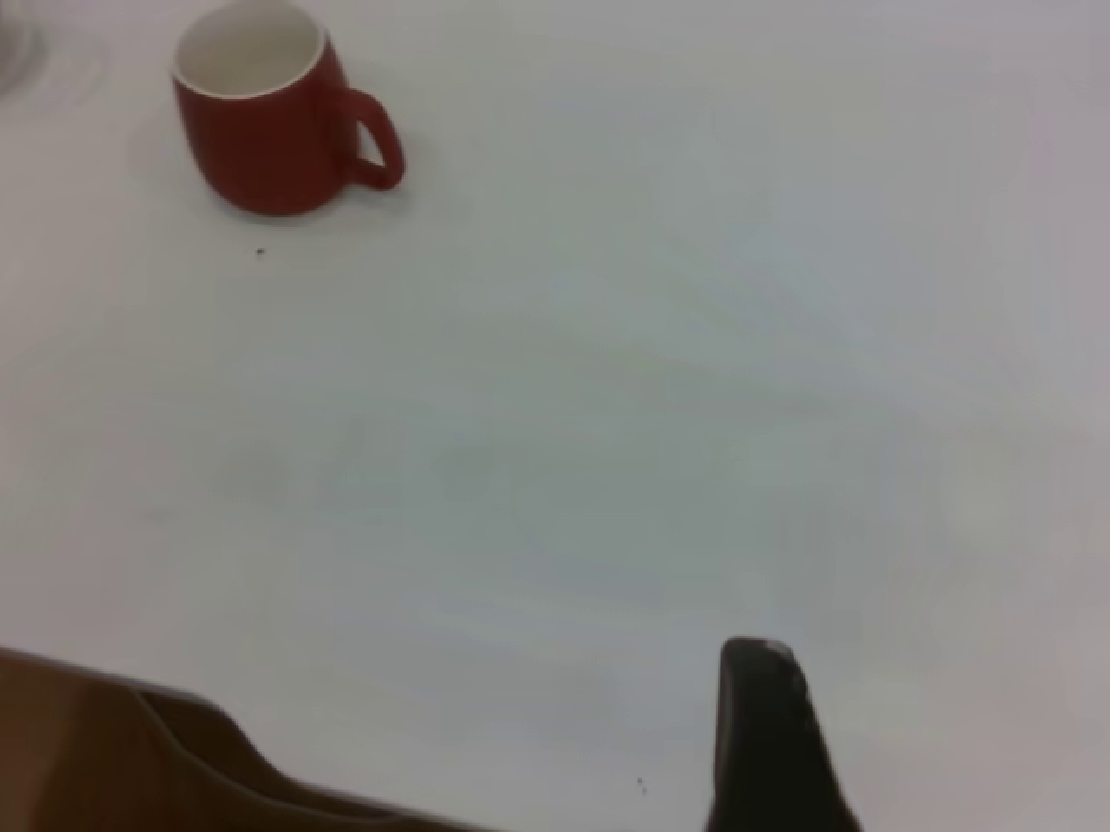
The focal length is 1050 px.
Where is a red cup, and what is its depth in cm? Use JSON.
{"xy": [271, 130], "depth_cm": 54.6}
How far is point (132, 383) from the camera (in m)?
0.56
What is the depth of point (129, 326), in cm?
57.7
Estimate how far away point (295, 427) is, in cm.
54.4
